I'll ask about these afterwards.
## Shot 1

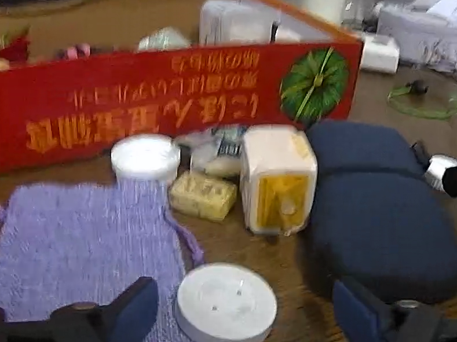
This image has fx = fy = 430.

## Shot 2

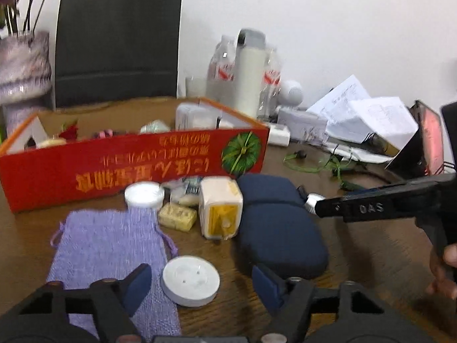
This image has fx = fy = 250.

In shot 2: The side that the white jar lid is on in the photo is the left.
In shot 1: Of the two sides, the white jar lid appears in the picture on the left.
